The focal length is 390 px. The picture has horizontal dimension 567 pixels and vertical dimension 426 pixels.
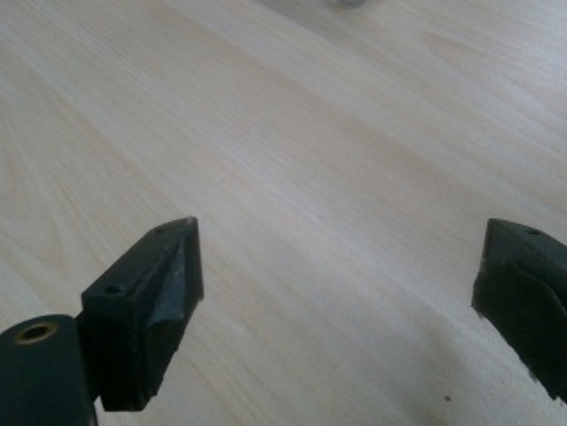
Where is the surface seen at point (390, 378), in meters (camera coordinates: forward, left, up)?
(0.119, -0.034, -0.052)

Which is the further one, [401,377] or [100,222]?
[100,222]

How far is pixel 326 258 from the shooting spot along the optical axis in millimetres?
140

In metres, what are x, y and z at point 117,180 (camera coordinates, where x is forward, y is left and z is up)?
(0.170, 0.071, 0.014)

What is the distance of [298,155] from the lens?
6.46 inches

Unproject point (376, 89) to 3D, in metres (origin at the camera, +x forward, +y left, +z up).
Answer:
(0.177, -0.043, 0.057)

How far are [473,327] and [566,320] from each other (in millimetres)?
59

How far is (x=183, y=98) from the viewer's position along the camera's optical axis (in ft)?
0.62

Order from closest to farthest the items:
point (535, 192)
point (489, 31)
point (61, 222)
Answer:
point (535, 192) < point (61, 222) < point (489, 31)

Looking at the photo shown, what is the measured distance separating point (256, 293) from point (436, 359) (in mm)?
64

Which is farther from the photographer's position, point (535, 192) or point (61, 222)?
point (61, 222)

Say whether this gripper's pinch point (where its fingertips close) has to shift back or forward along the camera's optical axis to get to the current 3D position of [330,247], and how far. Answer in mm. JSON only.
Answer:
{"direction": "forward", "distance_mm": 30}

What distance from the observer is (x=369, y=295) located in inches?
5.19

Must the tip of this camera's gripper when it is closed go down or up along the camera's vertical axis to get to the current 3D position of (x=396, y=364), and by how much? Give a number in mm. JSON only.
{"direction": "down", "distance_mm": 42}

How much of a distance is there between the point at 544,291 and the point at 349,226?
7.8 centimetres

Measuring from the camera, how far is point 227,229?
0.15 meters

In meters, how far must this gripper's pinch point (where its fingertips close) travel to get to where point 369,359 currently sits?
0.04

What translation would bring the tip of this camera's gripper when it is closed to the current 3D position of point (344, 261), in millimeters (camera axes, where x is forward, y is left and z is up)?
(27, -7, -11)

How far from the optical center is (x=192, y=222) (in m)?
0.09

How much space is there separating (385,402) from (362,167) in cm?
8.7

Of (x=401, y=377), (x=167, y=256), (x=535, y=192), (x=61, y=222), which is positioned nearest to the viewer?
(x=167, y=256)

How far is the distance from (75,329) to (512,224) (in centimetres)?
9.1

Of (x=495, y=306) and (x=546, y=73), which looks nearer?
(x=495, y=306)

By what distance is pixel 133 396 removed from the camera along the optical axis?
2.71 inches

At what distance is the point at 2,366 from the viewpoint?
5.6cm

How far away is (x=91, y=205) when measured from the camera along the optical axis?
0.17 metres

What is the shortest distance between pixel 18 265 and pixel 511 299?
170 mm
